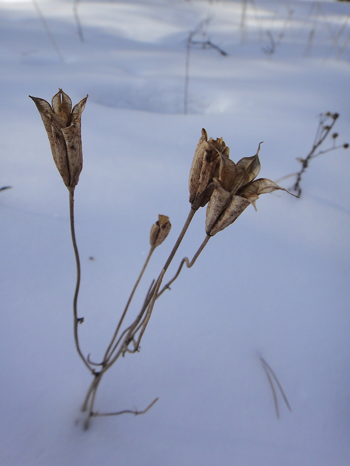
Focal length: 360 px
Next, the distance between the brown seed capsule at pixel (64, 133) and the curved stem at pixel (78, 278). Measure in cm. Answer in JSON.
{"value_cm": 4.0}
the curved stem at pixel (78, 278) vs the surface at (278, 380), which is further away
Answer in JSON.
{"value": "surface at (278, 380)"}
At what distance from the camera does the dried plant stem at pixel (134, 327) appear? Measure in cm. Answer in JSON.
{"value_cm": 10.5}
Judging from the image, how far is the dried plant stem at pixel (134, 327) from the small unopened seed pod at pixel (159, 230)? Measure in cm. Answer in JSON.
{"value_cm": 2.9}
From the surface at (217, 384), how far is the surface at (159, 343)? Measure in cm. Answer in JSON.
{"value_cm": 2.8}
